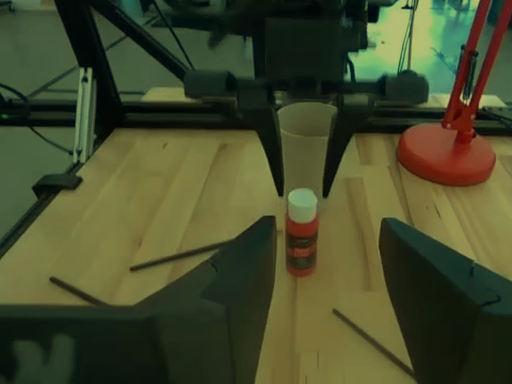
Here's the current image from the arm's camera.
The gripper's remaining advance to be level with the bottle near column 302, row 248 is 20.7 centimetres.
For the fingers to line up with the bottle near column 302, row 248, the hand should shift 1.0 centimetres to the left.
